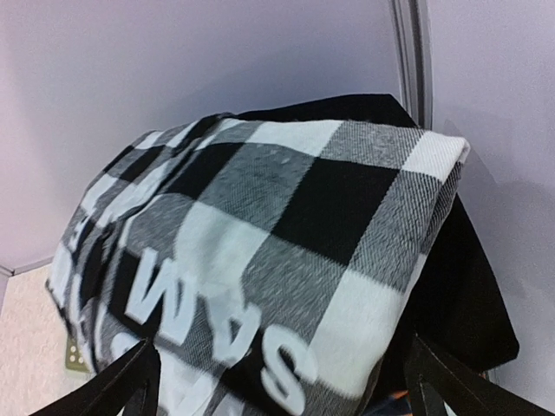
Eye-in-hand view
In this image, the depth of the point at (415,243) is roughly 0.08 m.
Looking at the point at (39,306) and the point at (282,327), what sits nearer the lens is the point at (282,327).
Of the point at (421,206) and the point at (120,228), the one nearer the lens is the point at (421,206).
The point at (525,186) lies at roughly 0.16 m from the camera.
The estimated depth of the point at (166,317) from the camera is 0.12 m.
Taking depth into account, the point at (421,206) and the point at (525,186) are 0.14 m apart.
